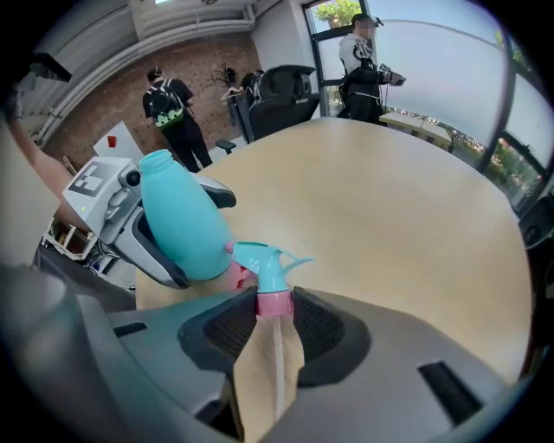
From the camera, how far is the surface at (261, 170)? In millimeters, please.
327
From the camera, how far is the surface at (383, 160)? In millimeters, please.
258
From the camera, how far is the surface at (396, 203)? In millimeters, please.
177
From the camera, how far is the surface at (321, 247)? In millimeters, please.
166
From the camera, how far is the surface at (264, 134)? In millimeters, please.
630
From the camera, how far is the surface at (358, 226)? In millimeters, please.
171
